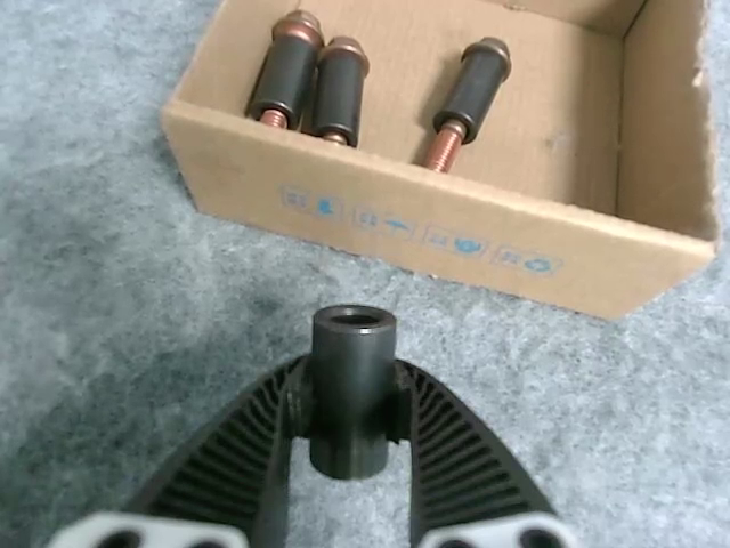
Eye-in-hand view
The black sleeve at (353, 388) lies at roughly 11.4 cm from the camera.
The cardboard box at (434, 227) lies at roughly 15.1 cm from the camera.
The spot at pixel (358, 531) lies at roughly 14.3 cm from the camera.
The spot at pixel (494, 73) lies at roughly 20.1 cm from the camera.
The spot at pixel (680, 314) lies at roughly 18.2 cm from the camera.
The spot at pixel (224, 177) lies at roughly 15.3 cm from the camera.
